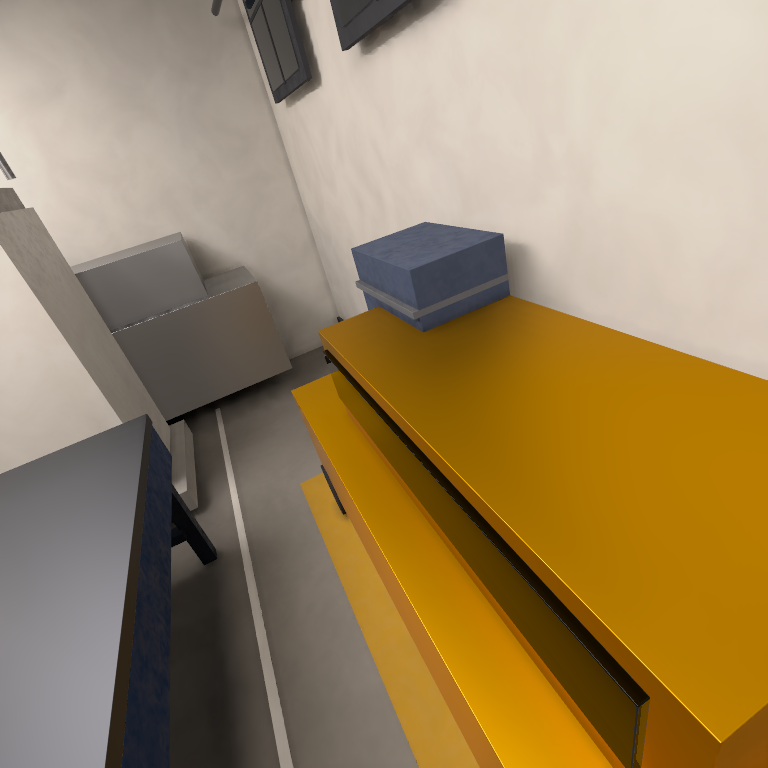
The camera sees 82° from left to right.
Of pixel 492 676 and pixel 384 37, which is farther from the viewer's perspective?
pixel 384 37

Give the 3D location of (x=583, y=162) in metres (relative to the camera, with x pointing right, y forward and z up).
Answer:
(0.482, 1.057, 0.536)

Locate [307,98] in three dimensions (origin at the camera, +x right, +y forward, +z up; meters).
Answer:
(-0.450, 2.575, 1.681)

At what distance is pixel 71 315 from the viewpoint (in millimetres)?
2238

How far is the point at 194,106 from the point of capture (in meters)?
3.153

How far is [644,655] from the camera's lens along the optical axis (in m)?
0.491

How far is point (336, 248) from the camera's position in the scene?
333.1cm

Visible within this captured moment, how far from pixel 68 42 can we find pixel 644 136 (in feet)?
11.684

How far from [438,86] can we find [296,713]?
220.3cm

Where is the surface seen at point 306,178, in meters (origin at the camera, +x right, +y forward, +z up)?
(-0.583, 3.288, 1.545)

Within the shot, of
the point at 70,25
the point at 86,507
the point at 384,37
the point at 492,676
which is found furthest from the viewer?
the point at 70,25

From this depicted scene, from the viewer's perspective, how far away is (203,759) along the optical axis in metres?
1.500

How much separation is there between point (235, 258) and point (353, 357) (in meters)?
2.770

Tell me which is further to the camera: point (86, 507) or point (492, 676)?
point (86, 507)

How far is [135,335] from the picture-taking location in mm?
2935

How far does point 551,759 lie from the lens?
72.7 centimetres

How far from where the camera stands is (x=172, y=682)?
175.9 cm

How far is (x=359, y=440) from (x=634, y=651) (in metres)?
1.173

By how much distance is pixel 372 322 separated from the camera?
59.86 inches

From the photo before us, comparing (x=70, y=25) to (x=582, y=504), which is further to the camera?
(x=70, y=25)

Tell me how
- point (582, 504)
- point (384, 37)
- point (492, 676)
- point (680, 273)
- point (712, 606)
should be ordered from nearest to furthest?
point (712, 606)
point (582, 504)
point (492, 676)
point (680, 273)
point (384, 37)

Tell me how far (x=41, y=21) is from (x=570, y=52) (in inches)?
133.82

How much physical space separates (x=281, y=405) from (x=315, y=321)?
103.3 cm
